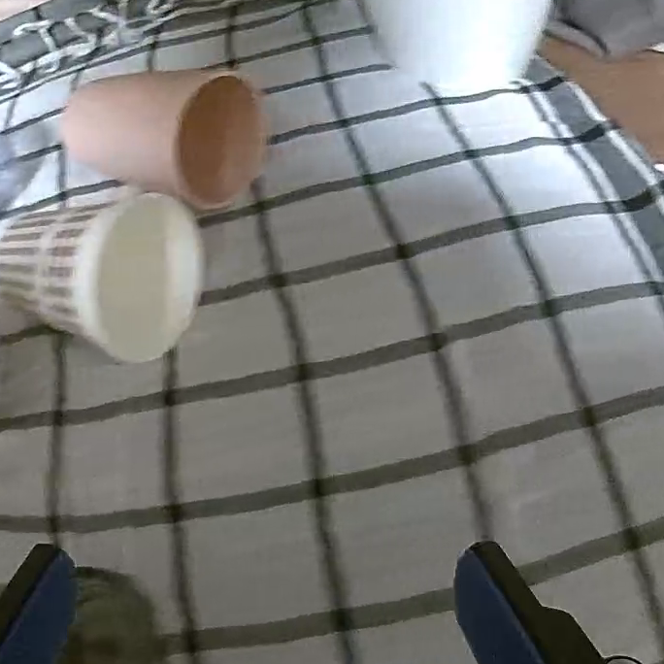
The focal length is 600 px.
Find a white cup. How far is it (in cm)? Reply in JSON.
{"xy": [112, 275], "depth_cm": 23.1}
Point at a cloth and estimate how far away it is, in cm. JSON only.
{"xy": [468, 323], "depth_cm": 24.8}
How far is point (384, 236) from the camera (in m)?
0.279
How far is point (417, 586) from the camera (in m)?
0.204
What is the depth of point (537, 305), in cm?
24.5
